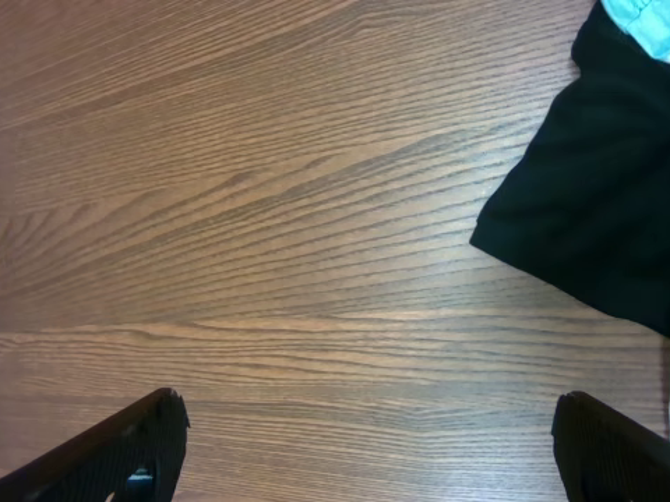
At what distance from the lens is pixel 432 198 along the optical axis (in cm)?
30.7

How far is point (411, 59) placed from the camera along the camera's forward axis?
0.990 feet

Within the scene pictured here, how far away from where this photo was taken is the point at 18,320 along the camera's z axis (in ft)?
1.685

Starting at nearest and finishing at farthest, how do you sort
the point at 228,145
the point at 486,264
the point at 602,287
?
1. the point at 602,287
2. the point at 486,264
3. the point at 228,145

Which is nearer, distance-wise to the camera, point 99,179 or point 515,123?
point 515,123

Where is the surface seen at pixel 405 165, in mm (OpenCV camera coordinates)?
(49, -60, 312)

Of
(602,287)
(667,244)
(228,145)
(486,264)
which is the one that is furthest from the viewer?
(228,145)

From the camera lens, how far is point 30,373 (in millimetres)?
516

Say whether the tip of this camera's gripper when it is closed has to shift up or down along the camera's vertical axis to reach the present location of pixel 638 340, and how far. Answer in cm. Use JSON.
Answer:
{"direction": "down", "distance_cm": 2.1}

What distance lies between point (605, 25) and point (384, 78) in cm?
13.7

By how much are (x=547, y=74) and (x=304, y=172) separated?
179mm

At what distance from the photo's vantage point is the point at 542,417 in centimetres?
29.2

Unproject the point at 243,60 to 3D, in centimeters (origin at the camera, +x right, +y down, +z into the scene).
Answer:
(-7.1, -14.9, 35.7)

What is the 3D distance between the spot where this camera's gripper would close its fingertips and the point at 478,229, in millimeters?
218

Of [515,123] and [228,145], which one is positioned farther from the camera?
[228,145]

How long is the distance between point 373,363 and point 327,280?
0.234 ft

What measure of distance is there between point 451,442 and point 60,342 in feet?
1.332

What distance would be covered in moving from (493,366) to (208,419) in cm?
25.9

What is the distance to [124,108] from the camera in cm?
41.4

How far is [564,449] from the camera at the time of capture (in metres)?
0.088

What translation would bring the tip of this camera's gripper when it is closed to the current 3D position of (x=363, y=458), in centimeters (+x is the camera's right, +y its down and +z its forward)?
(1.6, 12.8, 25.9)

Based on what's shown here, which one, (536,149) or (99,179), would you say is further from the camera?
(99,179)

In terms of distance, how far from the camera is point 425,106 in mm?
302

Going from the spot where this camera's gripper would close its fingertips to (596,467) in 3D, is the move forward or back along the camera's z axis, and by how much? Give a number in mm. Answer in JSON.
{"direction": "back", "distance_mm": 20}

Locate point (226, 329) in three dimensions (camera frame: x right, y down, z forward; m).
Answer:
(-0.091, 0.067, 0.395)

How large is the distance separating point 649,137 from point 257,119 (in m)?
0.267

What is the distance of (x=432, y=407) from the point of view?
324 mm
